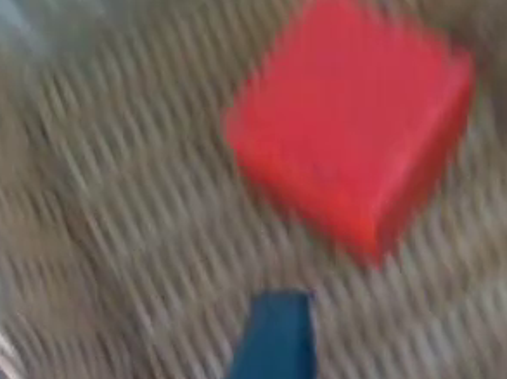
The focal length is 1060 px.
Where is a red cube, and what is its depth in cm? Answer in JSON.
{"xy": [346, 125], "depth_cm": 28.0}
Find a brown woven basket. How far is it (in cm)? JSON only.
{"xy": [57, 33], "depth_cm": 35.0}
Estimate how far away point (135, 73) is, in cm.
35.0
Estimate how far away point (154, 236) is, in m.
0.328
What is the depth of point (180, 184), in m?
0.334
